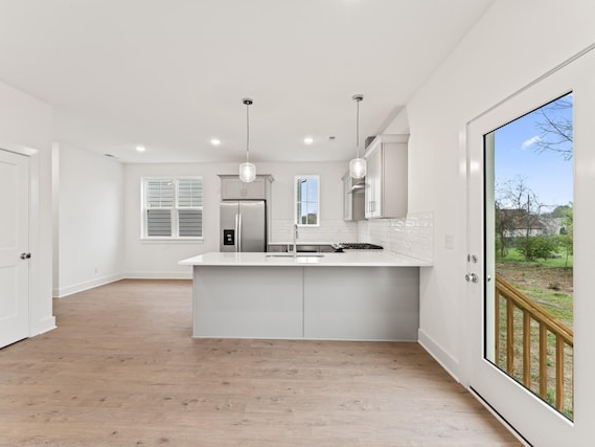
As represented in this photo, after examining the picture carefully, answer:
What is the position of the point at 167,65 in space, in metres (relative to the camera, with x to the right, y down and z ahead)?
(-1.15, -1.40, 2.84)

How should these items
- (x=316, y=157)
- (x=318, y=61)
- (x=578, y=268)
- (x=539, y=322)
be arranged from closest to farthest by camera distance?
(x=578, y=268) → (x=539, y=322) → (x=318, y=61) → (x=316, y=157)

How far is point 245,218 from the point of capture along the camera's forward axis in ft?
20.6

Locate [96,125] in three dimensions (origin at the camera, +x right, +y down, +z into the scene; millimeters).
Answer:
(-2814, -1378, 4487)

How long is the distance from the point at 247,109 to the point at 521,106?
2.90 meters

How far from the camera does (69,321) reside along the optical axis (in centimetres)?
405

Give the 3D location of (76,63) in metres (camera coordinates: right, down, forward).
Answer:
(-1.93, -1.40, 2.79)

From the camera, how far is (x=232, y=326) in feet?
11.4

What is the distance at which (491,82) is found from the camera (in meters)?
2.08

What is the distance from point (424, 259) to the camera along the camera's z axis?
3233mm

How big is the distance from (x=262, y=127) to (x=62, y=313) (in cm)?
382

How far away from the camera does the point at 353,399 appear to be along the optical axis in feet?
7.41

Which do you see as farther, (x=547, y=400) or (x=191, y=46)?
(x=191, y=46)

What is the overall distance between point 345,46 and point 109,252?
6.30 m

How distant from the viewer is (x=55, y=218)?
5360mm

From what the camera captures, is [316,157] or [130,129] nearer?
[130,129]

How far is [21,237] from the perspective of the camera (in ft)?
11.1

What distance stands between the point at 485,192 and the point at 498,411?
1.41 metres

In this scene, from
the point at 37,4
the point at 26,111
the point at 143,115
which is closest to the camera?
the point at 37,4

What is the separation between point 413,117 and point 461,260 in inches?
70.7

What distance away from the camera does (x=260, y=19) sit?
2.21m

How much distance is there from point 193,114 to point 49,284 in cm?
266
